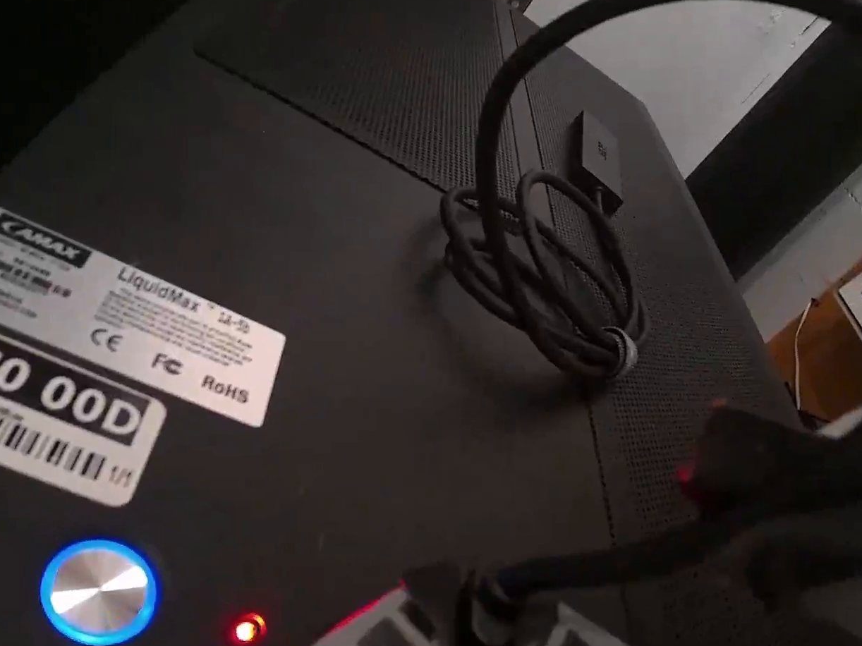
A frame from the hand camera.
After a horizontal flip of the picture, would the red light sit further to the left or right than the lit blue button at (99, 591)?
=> Left.
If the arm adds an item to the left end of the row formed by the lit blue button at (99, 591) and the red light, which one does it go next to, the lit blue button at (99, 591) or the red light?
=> The lit blue button.
